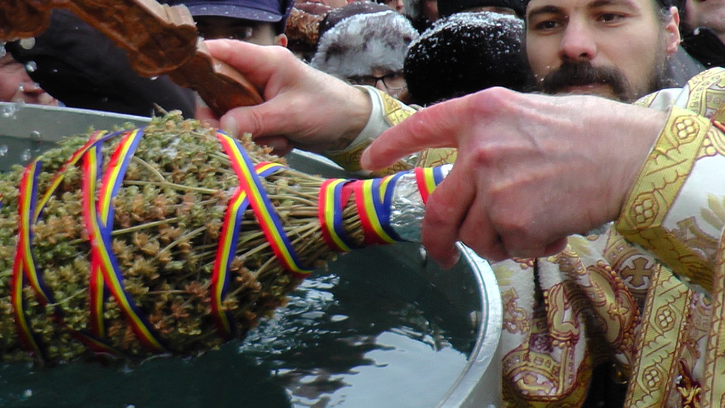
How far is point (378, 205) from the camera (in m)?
0.817
